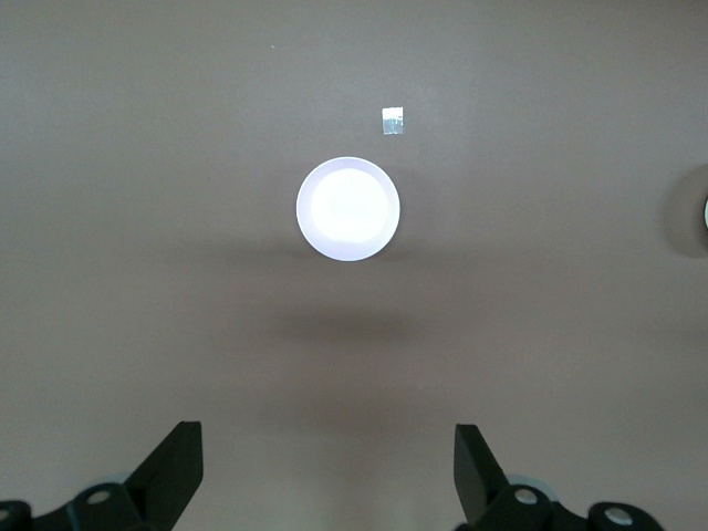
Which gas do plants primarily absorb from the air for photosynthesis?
Carbon dioxide.
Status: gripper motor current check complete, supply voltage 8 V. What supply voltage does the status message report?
The reported supply voltage is 8 V.
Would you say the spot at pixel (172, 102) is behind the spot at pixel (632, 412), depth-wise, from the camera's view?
no
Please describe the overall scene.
The photo shows a plain greyish-brown surface with a bright white disc near the centre and a small, shiny, pale square above it. Part of another white object appears at the right edge, with a dark shadow beside it. Two black gripper fingers extend into view from the lower corners.
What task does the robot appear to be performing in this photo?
No definite task is evident, as the open gripper is simply facing a mostly bare surface and holds nothing.
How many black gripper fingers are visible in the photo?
Two black gripper fingers are visible.
